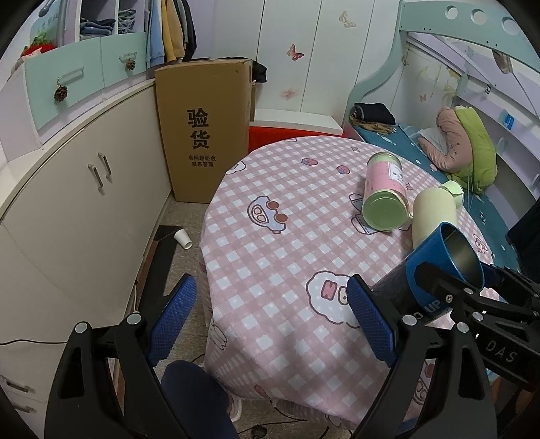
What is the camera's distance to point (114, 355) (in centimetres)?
5.3

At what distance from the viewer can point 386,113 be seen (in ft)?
4.21

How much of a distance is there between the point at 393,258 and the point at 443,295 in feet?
0.55

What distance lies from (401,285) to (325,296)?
0.296 ft

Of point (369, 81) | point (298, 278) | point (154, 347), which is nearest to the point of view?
point (154, 347)

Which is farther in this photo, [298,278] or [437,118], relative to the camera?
[437,118]

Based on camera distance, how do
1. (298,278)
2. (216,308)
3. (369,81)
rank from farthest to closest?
(369,81) > (298,278) > (216,308)

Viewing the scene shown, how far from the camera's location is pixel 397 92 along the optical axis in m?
1.33

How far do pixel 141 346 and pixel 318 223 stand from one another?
250 millimetres

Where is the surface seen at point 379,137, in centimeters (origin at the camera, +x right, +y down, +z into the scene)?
(79.1, -59.4, 129.3)

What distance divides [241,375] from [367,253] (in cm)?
21.1

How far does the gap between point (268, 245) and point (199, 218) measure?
106.6 centimetres

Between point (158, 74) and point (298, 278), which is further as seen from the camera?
point (158, 74)

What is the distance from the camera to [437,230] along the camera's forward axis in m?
0.11

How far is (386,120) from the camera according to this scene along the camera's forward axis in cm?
129.8

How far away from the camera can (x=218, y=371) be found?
0.26m

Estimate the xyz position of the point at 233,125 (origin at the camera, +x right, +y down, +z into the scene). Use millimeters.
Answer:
(-179, -454, 941)

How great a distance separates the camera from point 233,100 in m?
0.84

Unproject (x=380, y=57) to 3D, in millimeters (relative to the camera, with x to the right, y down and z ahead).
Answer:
(885, -1297, 1127)

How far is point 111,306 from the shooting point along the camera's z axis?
0.59 m

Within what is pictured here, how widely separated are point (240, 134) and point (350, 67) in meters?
1.12

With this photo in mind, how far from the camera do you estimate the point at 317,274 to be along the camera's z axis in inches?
8.74

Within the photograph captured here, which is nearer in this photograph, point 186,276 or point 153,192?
point 186,276
